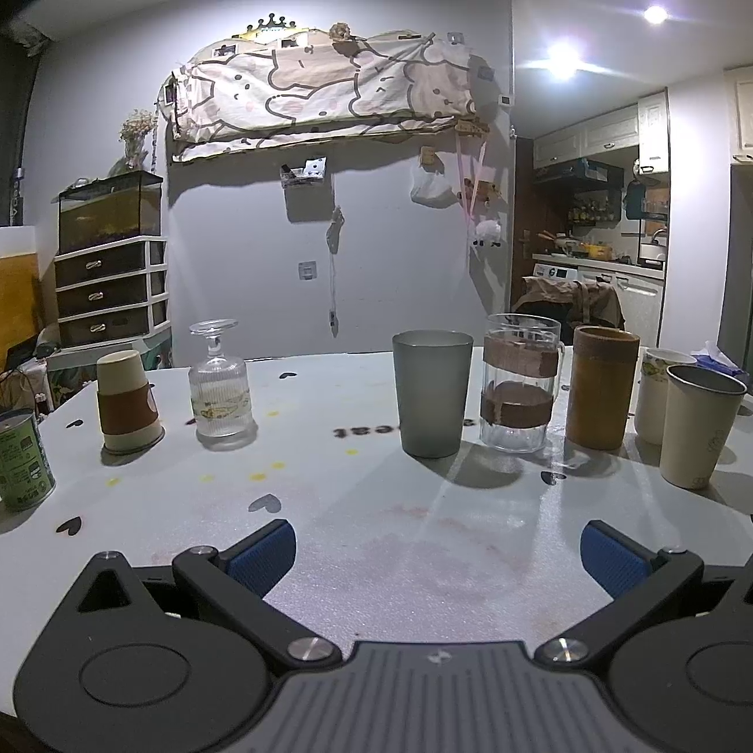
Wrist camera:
If a spotlight sweeping sideways lit the white mug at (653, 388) first and then the grey tumbler, which way was it moving, left or right?

left

If this photo were rotated 90 degrees clockwise, would the grey tumbler end up below or above the white mug?

above

